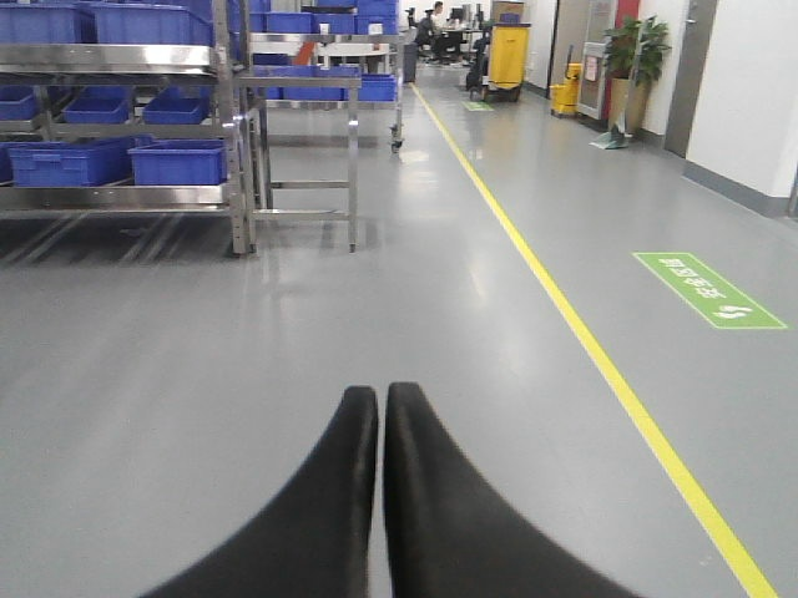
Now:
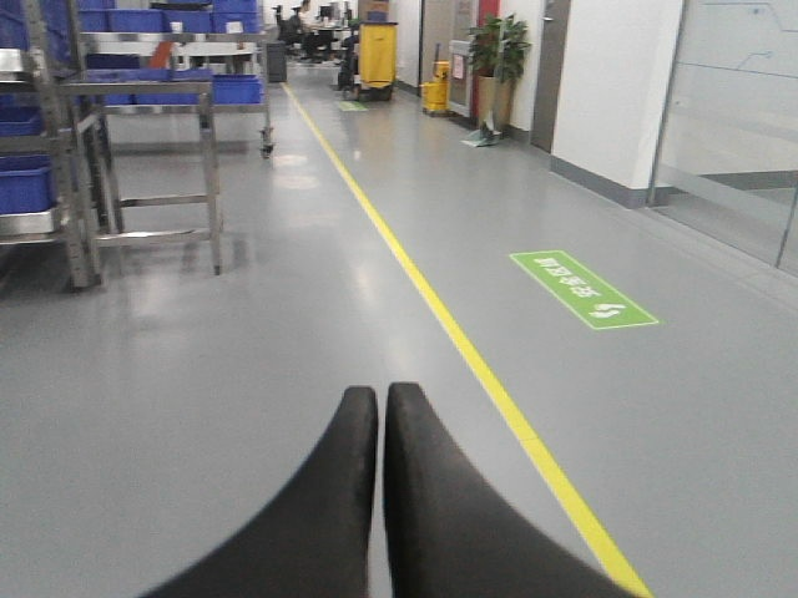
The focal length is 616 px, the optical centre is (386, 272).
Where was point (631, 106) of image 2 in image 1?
[776, 111]
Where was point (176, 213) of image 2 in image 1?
[315, 198]
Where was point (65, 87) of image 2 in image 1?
[240, 80]
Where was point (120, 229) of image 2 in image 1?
[270, 208]
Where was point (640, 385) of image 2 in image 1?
[760, 383]
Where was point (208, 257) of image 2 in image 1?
[345, 236]
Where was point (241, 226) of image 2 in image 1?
[372, 211]
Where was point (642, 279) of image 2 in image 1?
[774, 286]
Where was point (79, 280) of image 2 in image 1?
[238, 247]
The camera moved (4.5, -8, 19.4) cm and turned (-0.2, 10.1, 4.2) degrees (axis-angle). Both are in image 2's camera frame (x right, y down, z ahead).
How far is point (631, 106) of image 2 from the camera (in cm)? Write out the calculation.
In image 1: (776, 111)
Lens distortion: small
Corrected for the turn = (776, 111) rotated by (0.2, -10.1, -4.2) degrees = (627, 101)
Parallax in y = 101 - 106 = -5 px, too small to triangulate
Estimated depth ≈ 352.6 cm
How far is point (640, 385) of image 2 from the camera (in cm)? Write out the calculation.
In image 1: (760, 383)
Lens distortion: small
Corrected for the turn = (760, 383) rotated by (0.2, -10.1, -4.2) degrees = (631, 350)
Parallax in y = 350 - 385 = -35 px
Pixels from centre = 350 - 272 = 78 px
Depth = (focal length * move down - pixels from centre * move ahead) / parallax = (616 * (-8) - 78 * 19.4) / (-35) = (-4928 - 1513.2) / (-35) = -6441.2 / (-35) = 184.0 cm
